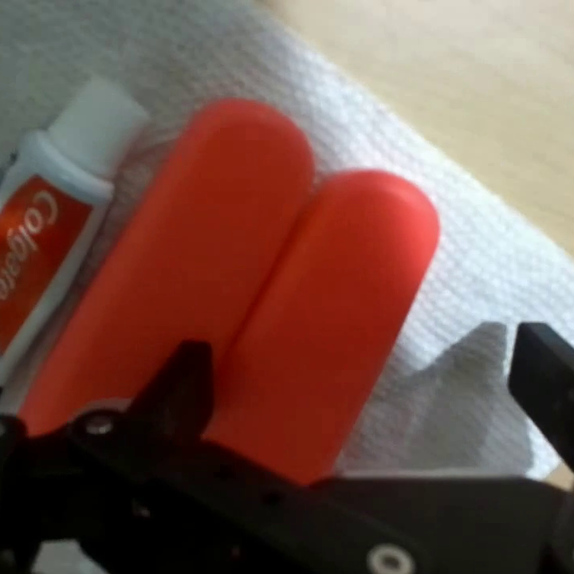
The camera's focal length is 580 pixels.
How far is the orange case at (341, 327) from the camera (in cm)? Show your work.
Real size ~ 3.8 cm
Opposite edges: (263, 288), (391, 352)
Size in the image = sqrt((391 - 263)**2 + (352 - 288)**2) = 143 px
Distance from the camera = focal length * real size / size in the image = 580 * 3.8 / 143 = 15.4 cm
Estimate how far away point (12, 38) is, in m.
0.152
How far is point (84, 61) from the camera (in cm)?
15.5
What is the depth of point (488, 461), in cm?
19.8
